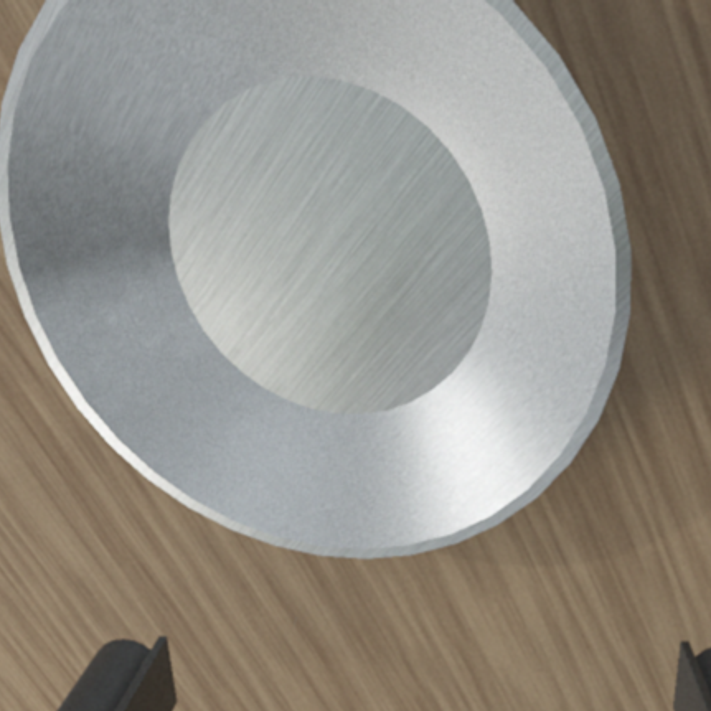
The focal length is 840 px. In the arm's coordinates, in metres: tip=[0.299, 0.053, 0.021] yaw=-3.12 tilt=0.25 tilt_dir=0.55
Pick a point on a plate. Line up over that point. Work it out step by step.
Plate: pixel (317, 256)
Spot straight below the gripper: (485, 502)
Offset right in the image ≈ -0.042 m
Offset up in the image ≈ 0.067 m
Image right, in the arm's axes = (cos(yaw), sin(yaw)) = (cos(-3.12), sin(-3.12)) = (-1.000, -0.022)
Image up, in the arm's axes = (-sin(yaw), cos(yaw)) = (0.022, -1.000)
Move = offset right · image right + offset up · image up = -0.042 · (-1.000, -0.022) + 0.067 · (0.022, -1.000) = (0.043, -0.066) m
Goal = tip + move = (0.299, 0.053) + (0.043, -0.066) = (0.342, -0.013) m
Length of the move = √(0.043² + (-0.066)²) = 0.079 m
Lined up to begin with (within 0.02 m)? 0.079 ≥ 0.02, so no
